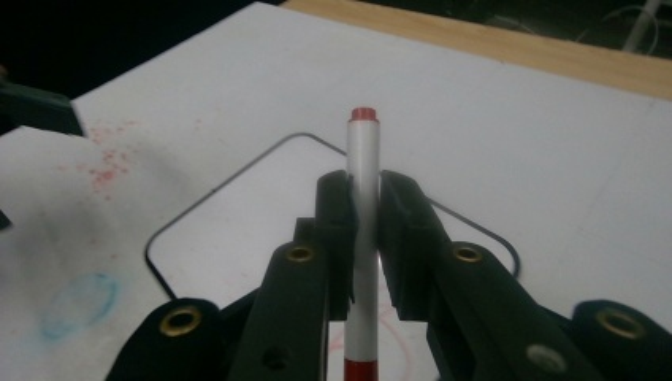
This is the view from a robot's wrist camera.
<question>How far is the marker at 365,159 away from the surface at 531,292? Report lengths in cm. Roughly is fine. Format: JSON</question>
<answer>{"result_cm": 15}</answer>
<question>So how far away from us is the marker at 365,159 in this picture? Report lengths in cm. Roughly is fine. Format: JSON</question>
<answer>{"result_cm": 10}</answer>
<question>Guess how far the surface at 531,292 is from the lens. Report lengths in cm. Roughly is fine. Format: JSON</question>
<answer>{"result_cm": 19}</answer>
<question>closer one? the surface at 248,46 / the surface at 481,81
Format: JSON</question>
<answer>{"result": "surface at 481,81"}</answer>
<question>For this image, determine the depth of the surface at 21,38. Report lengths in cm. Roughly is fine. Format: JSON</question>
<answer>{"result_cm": 50}</answer>
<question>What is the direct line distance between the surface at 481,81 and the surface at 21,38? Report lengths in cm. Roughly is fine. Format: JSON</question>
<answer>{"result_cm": 64}</answer>
